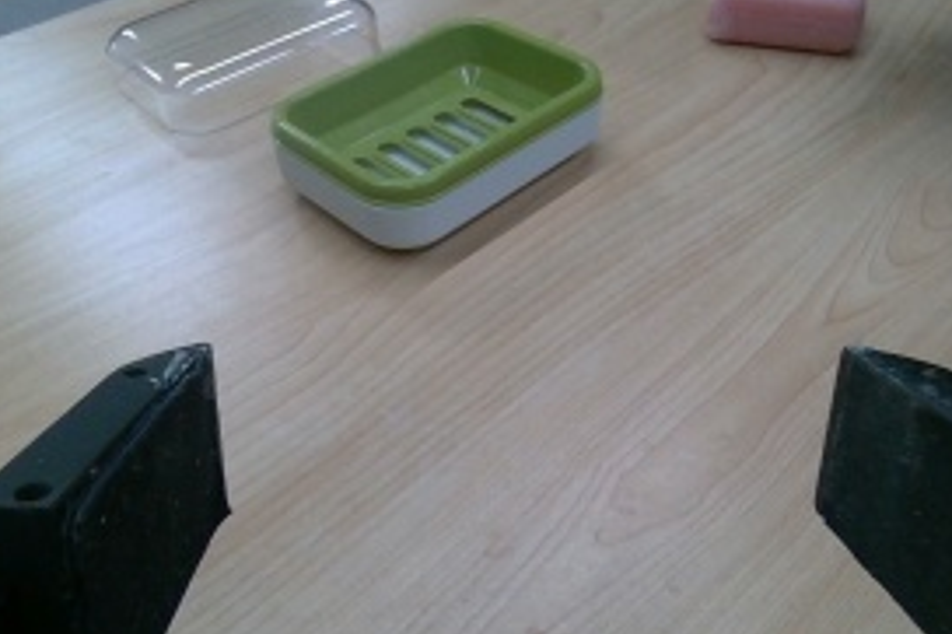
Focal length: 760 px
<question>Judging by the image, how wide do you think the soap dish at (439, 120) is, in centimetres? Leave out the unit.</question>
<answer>13.6</answer>
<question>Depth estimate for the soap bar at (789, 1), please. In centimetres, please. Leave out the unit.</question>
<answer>38.4</answer>
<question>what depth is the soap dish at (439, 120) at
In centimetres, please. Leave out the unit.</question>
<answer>35.6</answer>
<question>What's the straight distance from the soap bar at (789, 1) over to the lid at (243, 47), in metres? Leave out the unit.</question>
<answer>0.282</answer>
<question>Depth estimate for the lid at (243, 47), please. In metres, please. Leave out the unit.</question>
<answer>0.398</answer>
